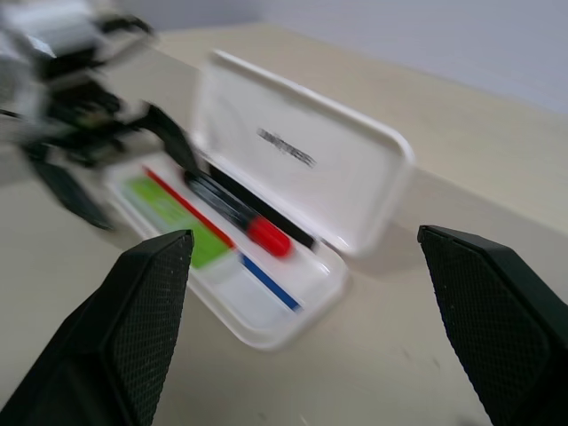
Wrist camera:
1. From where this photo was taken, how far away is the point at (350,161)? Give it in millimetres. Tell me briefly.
The depth of the point at (350,161) is 257 millimetres.
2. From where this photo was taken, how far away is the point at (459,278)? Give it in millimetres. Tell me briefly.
The depth of the point at (459,278) is 81 millimetres.
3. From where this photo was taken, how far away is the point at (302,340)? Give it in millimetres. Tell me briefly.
The depth of the point at (302,340) is 225 millimetres.
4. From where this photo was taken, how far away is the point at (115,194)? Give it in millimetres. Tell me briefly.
The depth of the point at (115,194) is 297 millimetres.
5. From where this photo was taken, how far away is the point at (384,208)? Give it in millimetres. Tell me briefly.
The depth of the point at (384,208) is 251 millimetres.
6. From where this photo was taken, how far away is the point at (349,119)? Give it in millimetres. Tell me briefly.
The depth of the point at (349,119) is 247 millimetres.
